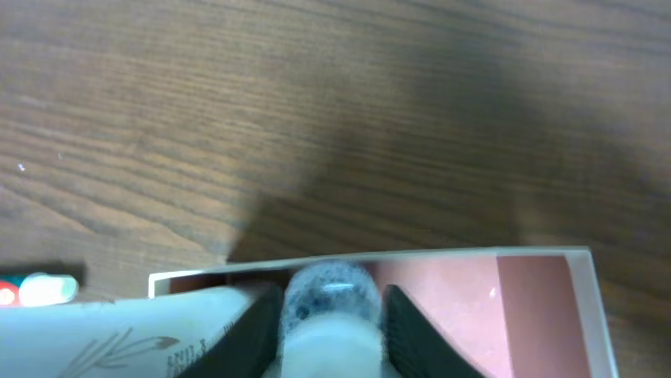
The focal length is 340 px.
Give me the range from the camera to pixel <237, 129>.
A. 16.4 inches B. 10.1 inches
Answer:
B
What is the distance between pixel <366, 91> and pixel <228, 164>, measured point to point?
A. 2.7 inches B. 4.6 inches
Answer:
B
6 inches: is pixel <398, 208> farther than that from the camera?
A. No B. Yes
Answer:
B
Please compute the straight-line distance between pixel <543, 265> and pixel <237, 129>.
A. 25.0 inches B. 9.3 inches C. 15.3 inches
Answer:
B
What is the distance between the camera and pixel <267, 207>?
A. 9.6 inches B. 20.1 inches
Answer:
A
